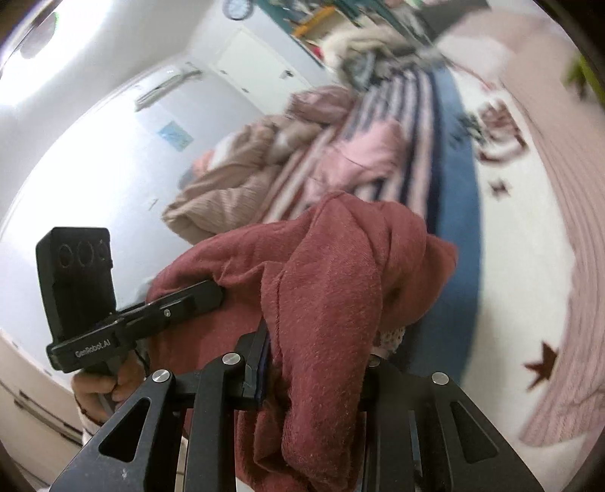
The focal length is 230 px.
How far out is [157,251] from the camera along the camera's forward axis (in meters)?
2.056

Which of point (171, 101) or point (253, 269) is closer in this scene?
point (253, 269)

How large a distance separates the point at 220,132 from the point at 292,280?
3173mm

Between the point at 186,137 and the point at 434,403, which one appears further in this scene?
the point at 186,137

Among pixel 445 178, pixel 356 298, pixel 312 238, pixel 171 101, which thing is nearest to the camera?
pixel 356 298

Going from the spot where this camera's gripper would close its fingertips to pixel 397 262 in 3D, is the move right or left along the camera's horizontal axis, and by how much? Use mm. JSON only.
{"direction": "right", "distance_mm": 44}

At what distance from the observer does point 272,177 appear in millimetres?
969

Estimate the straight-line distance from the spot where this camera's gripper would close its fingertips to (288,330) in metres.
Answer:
0.044

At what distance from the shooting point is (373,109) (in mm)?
740

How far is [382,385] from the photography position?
0.064 metres

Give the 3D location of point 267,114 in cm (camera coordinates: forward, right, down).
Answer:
(305.9, -45.4, -217.7)

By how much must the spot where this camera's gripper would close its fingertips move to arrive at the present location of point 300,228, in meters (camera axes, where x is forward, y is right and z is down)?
(0.009, 0.001, -0.054)

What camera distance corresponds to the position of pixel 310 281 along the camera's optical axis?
0.096 metres

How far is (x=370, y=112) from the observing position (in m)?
0.728

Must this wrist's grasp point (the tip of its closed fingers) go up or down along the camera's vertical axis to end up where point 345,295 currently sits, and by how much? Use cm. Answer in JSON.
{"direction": "up", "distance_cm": 2.3}

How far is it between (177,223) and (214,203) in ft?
0.491

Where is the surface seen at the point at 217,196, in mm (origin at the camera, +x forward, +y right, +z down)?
(790, -290, -220)

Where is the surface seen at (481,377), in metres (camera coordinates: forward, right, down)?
(0.143, 0.170, 0.111)

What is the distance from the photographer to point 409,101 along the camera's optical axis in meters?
0.574

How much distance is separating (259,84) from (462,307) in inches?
140.60

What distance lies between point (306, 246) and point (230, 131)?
3.227m

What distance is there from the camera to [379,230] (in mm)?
113

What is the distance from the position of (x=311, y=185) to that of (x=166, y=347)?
531 mm

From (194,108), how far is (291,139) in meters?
2.389

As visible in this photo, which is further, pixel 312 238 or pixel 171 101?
pixel 171 101

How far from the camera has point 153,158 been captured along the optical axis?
2.055 m

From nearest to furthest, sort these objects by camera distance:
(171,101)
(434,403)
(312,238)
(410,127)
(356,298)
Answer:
1. (434,403)
2. (356,298)
3. (312,238)
4. (410,127)
5. (171,101)
